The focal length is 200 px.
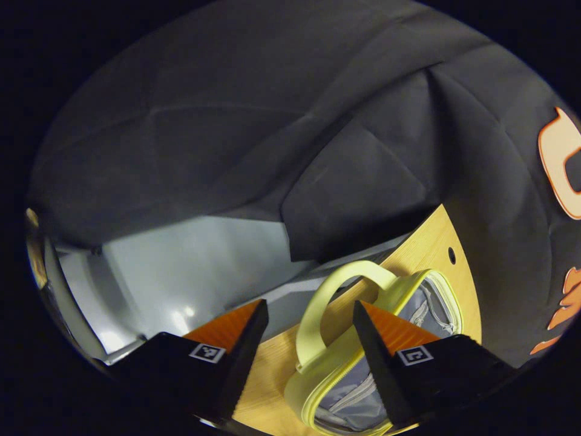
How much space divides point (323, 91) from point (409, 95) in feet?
1.012

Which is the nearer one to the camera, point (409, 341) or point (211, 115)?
point (409, 341)

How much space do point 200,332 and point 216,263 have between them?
102.3 centimetres

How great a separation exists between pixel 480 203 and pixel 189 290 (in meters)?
1.363

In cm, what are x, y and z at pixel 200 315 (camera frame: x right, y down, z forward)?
(-51.4, 58.8, 85.3)

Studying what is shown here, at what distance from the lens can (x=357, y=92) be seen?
393 millimetres

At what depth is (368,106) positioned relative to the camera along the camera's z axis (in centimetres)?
49.0

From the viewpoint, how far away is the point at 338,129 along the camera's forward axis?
1.935 feet

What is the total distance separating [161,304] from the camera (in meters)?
0.785

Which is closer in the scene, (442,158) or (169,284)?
(442,158)

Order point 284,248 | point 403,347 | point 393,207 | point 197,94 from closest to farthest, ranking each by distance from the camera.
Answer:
1. point 403,347
2. point 197,94
3. point 393,207
4. point 284,248

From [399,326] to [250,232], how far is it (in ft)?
3.673

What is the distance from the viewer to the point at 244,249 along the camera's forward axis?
1.113 meters

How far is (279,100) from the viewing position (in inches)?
13.96

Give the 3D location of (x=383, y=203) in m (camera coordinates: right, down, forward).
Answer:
(0.366, -0.069, 0.703)

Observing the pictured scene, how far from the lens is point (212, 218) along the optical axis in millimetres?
1100

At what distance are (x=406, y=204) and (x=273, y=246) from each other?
812mm

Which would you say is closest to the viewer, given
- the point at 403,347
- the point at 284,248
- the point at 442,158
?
the point at 403,347

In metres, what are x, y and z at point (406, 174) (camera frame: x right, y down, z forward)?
(0.405, -0.181, 0.583)

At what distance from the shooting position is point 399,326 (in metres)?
0.087

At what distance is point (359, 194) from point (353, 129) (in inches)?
11.71

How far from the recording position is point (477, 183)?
38.2cm

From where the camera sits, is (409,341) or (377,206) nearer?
(409,341)
